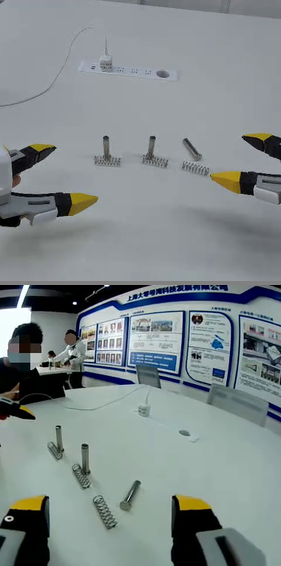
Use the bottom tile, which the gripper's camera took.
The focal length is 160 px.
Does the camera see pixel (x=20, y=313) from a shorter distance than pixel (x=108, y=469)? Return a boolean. False
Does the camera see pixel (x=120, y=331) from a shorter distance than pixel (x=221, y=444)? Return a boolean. False
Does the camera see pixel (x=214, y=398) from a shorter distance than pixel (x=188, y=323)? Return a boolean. True
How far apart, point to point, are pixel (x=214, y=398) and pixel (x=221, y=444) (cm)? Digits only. 59
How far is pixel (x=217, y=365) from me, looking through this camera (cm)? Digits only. 177
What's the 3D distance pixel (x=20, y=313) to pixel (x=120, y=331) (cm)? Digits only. 292
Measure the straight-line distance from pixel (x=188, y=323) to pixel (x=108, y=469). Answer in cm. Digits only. 234
